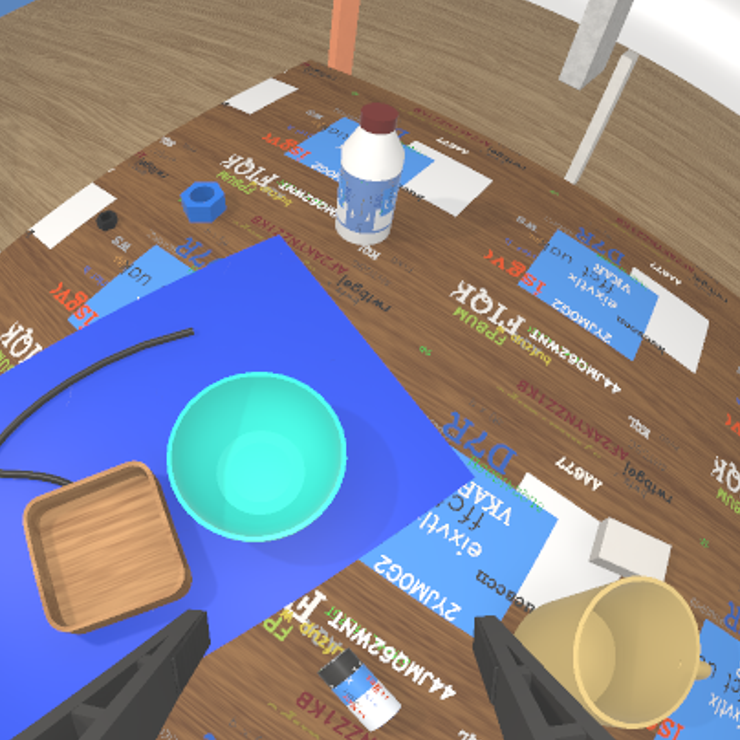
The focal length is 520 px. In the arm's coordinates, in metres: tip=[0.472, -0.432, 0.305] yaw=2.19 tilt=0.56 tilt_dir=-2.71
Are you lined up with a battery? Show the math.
Battery: at (359, 689)
Spot straight below the gripper: (323, 647)
Offset right in the image ≈ 0.022 m
Offset up in the image ≈ -0.026 m
Image right, in the arm's axes = (cos(yaw), sin(yaw)) = (cos(2.19), sin(2.19)) = (-0.580, 0.814)
Image up, in the arm's axes = (-sin(yaw), cos(yaw)) = (-0.814, -0.580)
Move = offset right × image right + offset up × image up = 0.022 × (-0.580, 0.814) + (-0.026) × (-0.814, -0.580) = (0.008, 0.033) m
New position = tip + move = (0.472, -0.432) + (0.008, 0.033) = (0.480, -0.399) m
Distance to move = √(0.008² + 0.033²) = 0.034 m
Lined up (within 0.02 m)? 0.034 ≥ 0.02, so no
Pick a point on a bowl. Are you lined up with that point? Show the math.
Bowl: at (257, 457)
Spot straight below the gripper: (323, 647)
Offset right in the image ≈ -0.051 m
Offset up in the image ≈ 0.128 m
Image right, in the arm's axes = (cos(yaw), sin(yaw)) = (cos(2.19), sin(2.19)) = (-0.580, 0.814)
Image up, in the arm's axes = (-sin(yaw), cos(yaw)) = (-0.814, -0.580)
Move = offset right × image right + offset up × image up = -0.051 × (-0.580, 0.814) + 0.128 × (-0.814, -0.580) = (-0.075, -0.116) m
New position = tip + move = (0.472, -0.432) + (-0.075, -0.116) = (0.397, -0.548) m
Distance to move = √((-0.075)² + (-0.116)²) = 0.138 m
Lined up (within 0.02 m)? 0.138 ≥ 0.02, so no
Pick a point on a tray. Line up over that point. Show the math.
Tray: at (105, 550)
Spot straight below the gripper: (323, 647)
Offset right in the image ≈ -0.153 m
Offset up in the image ≈ 0.050 m
Image right, in the arm's axes = (cos(yaw), sin(yaw)) = (cos(2.19), sin(2.19)) = (-0.580, 0.814)
Image up, in the arm's axes = (-sin(yaw), cos(yaw)) = (-0.814, -0.580)
Move = offset right × image right + offset up × image up = -0.153 × (-0.580, 0.814) + 0.050 × (-0.814, -0.580) = (0.048, -0.154) m
New position = tip + move = (0.472, -0.432) + (0.048, -0.154) = (0.520, -0.586) m
Distance to move = √(0.048² + (-0.154)²) = 0.161 m
Already lined up (within 0.02 m)? 0.161 ≥ 0.02, so no
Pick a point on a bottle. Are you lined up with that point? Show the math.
Bottle: at (369, 176)
Spot straight below the gripper: (323, 647)
Offset right in the image ≈ 0.015 m
Offset up in the image ≈ 0.345 m
Image right, in the arm's axes = (cos(yaw), sin(yaw)) = (cos(2.19), sin(2.19)) = (-0.580, 0.814)
Image up, in the arm's axes = (-sin(yaw), cos(yaw)) = (-0.814, -0.580)
Move = offset right × image right + offset up × image up = 0.015 × (-0.580, 0.814) + 0.345 × (-0.814, -0.580) = (-0.290, -0.188) m
New position = tip + move = (0.472, -0.432) + (-0.290, -0.188) = (0.182, -0.620) m
Distance to move = √((-0.290)² + (-0.188)²) = 0.346 m
Lined up (within 0.02 m)? 0.346 ≥ 0.02, so no
